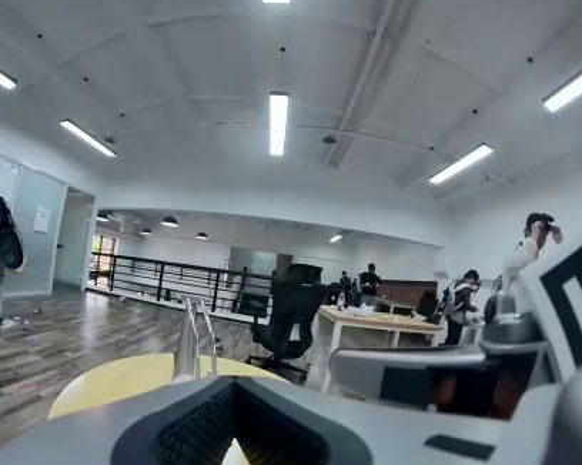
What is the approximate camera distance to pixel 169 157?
427.3cm

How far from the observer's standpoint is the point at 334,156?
4270 millimetres

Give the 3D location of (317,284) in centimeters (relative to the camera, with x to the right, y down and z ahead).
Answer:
(24.0, 44.9, 188.6)

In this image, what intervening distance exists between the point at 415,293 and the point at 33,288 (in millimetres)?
8578

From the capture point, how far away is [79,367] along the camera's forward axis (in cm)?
98.9

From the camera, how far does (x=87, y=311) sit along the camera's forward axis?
7.360 feet

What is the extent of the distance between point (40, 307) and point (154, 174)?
3.539 meters

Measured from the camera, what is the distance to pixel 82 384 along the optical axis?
258mm

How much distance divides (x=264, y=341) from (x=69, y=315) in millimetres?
2849

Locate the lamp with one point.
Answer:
(194, 341)

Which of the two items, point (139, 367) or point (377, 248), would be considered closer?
point (139, 367)

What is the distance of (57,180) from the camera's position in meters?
2.702

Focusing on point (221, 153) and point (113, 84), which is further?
point (221, 153)

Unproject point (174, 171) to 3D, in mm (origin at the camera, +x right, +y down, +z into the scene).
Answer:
(-2455, -1416, 4247)

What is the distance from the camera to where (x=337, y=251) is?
19.202 feet

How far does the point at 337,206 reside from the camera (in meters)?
4.467

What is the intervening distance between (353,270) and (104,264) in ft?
21.279

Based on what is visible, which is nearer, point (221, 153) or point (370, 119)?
point (370, 119)
